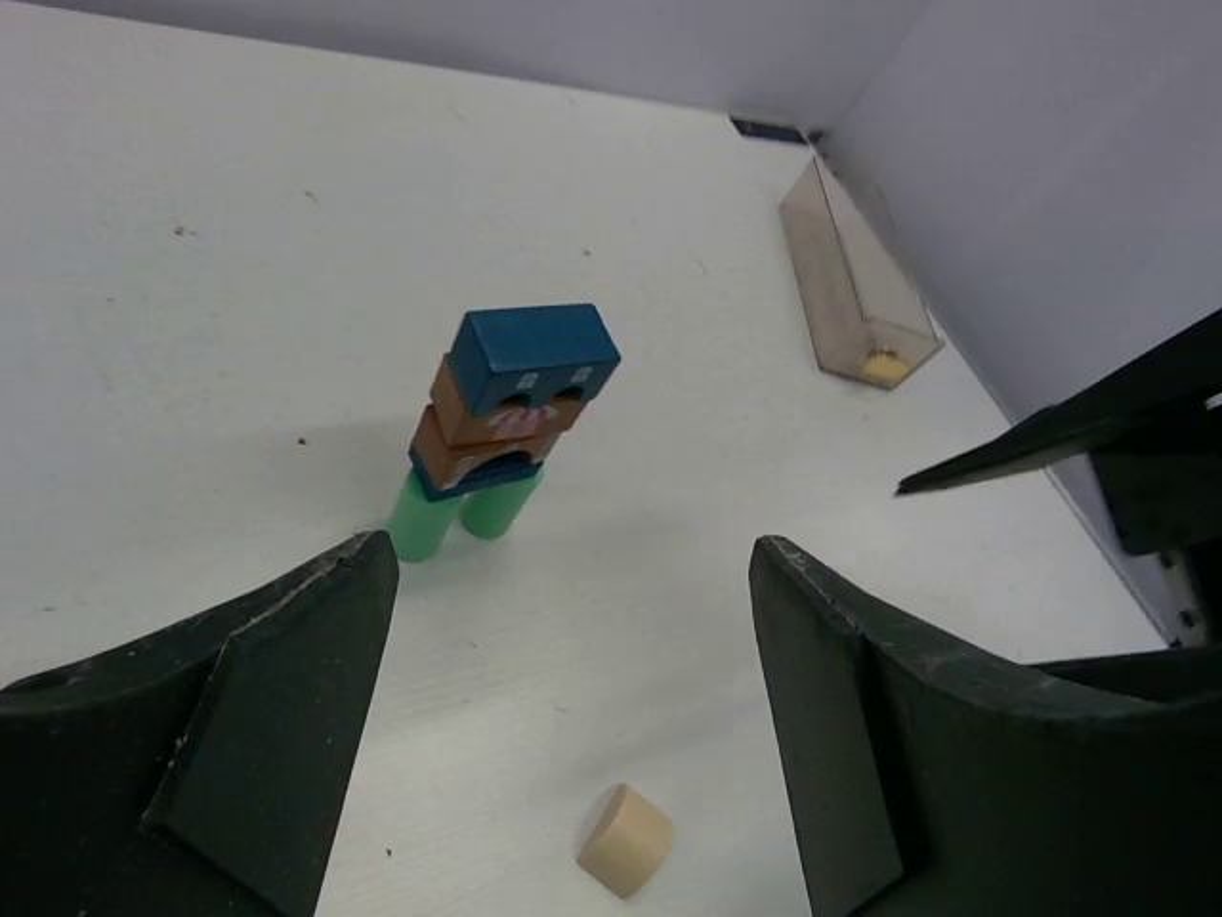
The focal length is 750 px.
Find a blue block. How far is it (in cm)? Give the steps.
Pixel: (527, 354)
Endpoints: (451, 367), (614, 344)
Span in the image = √((614 − 451)² + (367 − 344)²) = 165 px
Real span ≈ 6.5 cm
Depth = focal length × real span ÷ span in the image = 750 × 6.5 ÷ 165 = 29.5 cm
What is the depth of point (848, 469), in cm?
58.3
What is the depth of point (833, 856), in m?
0.10
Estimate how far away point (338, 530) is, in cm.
39.0
